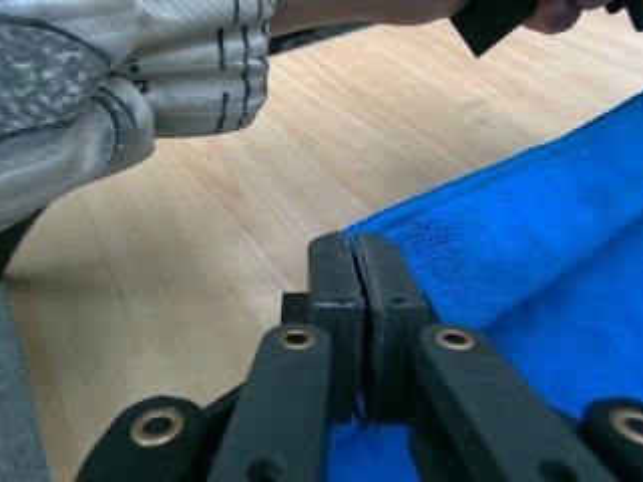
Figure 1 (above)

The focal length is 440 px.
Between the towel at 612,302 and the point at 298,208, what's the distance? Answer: The 3D distance between the towel at 612,302 and the point at 298,208 comes to 16.2 centimetres.
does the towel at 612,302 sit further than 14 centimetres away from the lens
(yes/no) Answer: Yes.
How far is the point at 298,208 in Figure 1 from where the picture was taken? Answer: The point at 298,208 in Figure 1 sits 24.9 centimetres from the camera.
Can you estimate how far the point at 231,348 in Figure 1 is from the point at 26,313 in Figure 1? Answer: The distance from the point at 26,313 in Figure 1 to the point at 231,348 in Figure 1 is 10.1 centimetres.
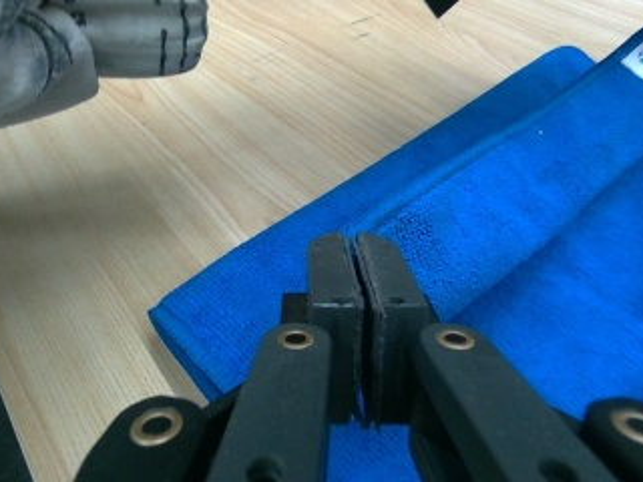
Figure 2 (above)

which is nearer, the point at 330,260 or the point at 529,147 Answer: Looking at the point at 330,260 and the point at 529,147, what sits nearer the lens is the point at 330,260.
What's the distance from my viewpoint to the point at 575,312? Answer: The point at 575,312 appears at a camera distance of 18.5 centimetres.
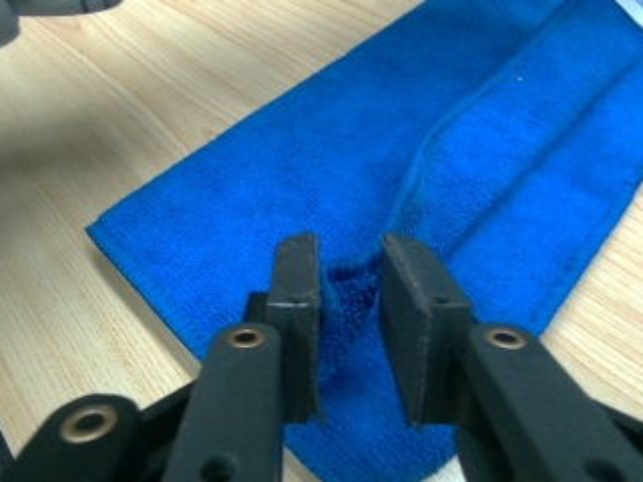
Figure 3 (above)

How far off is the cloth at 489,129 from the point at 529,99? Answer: The vector from the point at 529,99 to the cloth at 489,129 has a length of 3.0 centimetres.
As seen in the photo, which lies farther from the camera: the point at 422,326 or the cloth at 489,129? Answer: Checking the point at 422,326 against the cloth at 489,129, the farther from the camera turns out to be the cloth at 489,129.
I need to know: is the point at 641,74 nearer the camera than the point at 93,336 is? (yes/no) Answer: No.
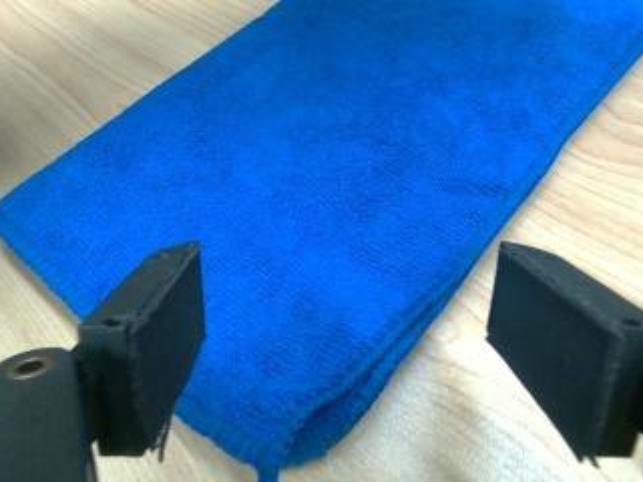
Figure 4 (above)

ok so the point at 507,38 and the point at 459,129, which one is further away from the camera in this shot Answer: Ranking the point at 507,38 and the point at 459,129 by depth, the farther comes out as the point at 507,38.
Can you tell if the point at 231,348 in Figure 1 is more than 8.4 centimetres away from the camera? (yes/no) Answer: Yes.
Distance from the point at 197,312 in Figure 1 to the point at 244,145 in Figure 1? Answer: The distance separating the point at 244,145 in Figure 1 and the point at 197,312 in Figure 1 is roughly 13.0 centimetres.
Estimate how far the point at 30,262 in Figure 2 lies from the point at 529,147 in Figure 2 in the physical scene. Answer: Going straight from the point at 529,147 in Figure 2 to the point at 30,262 in Figure 2 covers 23.0 centimetres.
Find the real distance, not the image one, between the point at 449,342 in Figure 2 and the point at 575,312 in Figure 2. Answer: The distance of the point at 449,342 in Figure 2 from the point at 575,312 in Figure 2 is about 14.4 centimetres.
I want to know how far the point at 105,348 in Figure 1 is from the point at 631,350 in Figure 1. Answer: Straight-line distance, the point at 105,348 in Figure 1 to the point at 631,350 in Figure 1: 22.9 centimetres.
